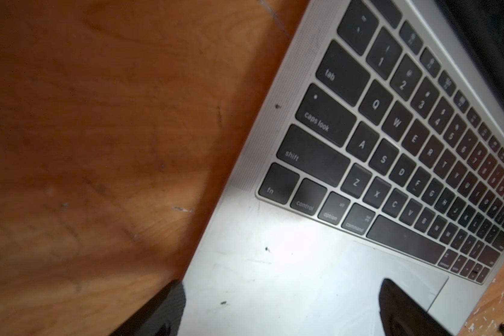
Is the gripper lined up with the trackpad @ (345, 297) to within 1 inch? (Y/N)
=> N
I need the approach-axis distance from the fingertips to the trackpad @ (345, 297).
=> 3.0 centimetres
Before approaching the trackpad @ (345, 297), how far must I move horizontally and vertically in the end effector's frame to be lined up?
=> 4.8 centimetres right and 4.9 centimetres down
